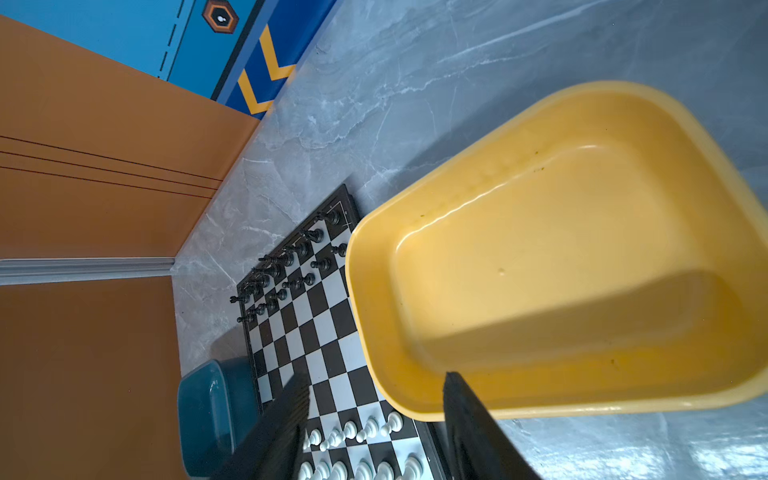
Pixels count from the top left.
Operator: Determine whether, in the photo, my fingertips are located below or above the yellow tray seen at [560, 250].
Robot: below
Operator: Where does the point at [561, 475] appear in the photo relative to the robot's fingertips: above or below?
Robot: below
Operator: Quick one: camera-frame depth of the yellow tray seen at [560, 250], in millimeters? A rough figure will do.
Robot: 207
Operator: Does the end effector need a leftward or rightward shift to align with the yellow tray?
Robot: right
